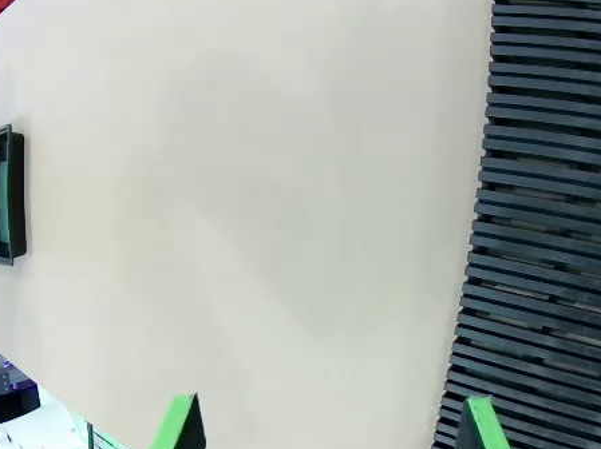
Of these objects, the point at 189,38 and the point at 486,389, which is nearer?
the point at 486,389

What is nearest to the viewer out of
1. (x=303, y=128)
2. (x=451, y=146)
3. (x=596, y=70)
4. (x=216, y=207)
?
(x=596, y=70)

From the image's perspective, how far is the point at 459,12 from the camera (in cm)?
24.4

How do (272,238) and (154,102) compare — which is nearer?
(272,238)

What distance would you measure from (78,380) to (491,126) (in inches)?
21.07

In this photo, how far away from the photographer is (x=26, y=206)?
58.0 centimetres

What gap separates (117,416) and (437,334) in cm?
38.6

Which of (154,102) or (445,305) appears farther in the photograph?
(154,102)

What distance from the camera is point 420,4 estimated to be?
0.257 m

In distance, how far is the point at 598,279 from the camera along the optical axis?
18.9 centimetres

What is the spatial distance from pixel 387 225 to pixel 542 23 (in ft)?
0.472

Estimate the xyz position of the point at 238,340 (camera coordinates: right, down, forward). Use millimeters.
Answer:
(-47, 87, 355)

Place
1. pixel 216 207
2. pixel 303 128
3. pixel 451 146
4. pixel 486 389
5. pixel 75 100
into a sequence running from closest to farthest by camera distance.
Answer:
pixel 486 389
pixel 451 146
pixel 303 128
pixel 216 207
pixel 75 100

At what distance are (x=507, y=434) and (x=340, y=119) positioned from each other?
20.7 cm

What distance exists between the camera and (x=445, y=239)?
25.8cm

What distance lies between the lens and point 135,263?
0.426 metres

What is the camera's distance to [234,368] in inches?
14.17

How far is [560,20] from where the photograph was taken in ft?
0.629

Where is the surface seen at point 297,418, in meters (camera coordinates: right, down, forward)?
(-0.003, 0.140, 0.327)

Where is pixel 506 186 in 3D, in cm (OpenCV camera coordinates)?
(9.9, -2.0, 21.7)

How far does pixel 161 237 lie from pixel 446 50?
0.273 meters

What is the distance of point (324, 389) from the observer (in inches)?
12.26

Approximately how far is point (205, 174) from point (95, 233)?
180mm
